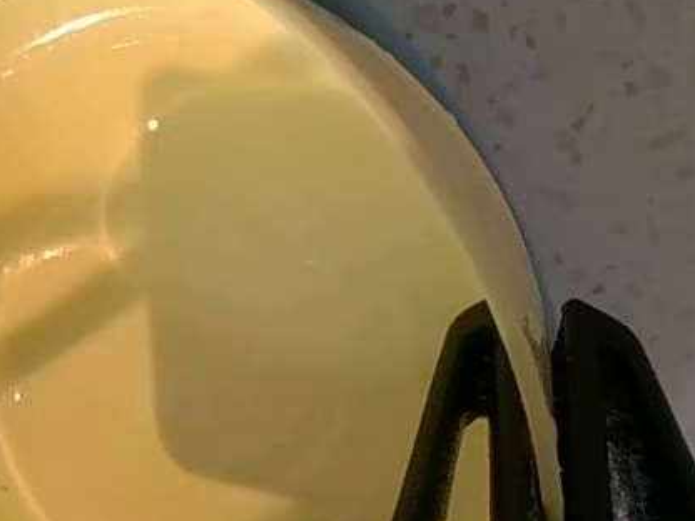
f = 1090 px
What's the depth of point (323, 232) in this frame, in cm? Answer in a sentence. Point (323, 232) is at a depth of 16 centimetres.
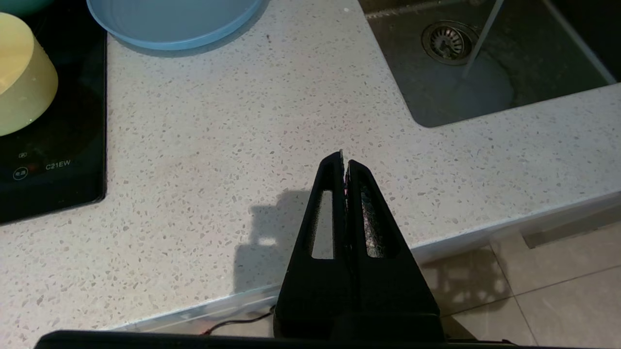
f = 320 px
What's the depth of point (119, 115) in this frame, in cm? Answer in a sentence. Point (119, 115) is at a depth of 31 centimetres.
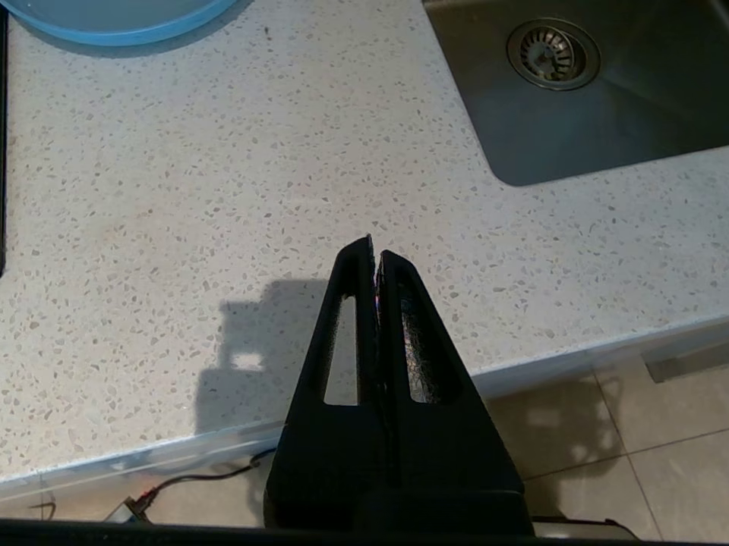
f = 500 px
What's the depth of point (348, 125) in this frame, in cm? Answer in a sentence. Point (348, 125) is at a depth of 31 centimetres.
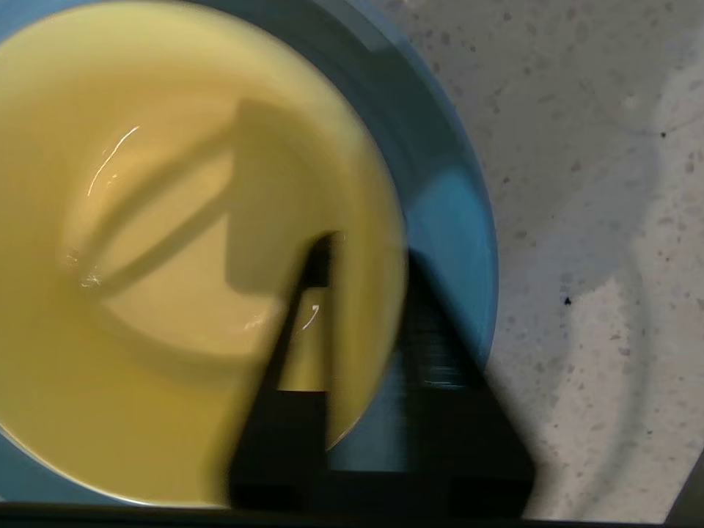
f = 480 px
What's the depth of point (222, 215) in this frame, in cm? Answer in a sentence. Point (222, 215) is at a depth of 15 centimetres.
